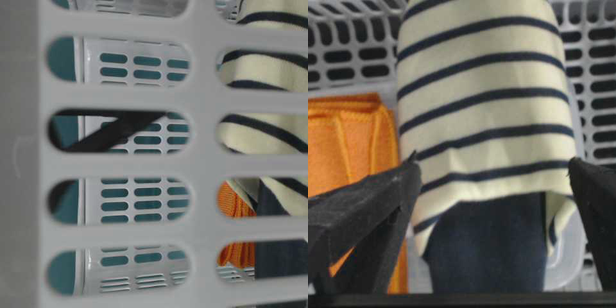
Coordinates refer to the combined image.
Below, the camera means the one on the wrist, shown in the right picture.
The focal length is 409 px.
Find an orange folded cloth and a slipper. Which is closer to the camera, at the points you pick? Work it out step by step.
Orange folded cloth: at (344, 148), depth ≈ 24.3 cm
Slipper: at (485, 109), depth ≈ 19.6 cm
Depths: 19.6 < 24.3
Closer to the camera: slipper
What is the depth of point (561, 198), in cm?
21.7
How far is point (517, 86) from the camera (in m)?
0.197
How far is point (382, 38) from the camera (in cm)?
31.0
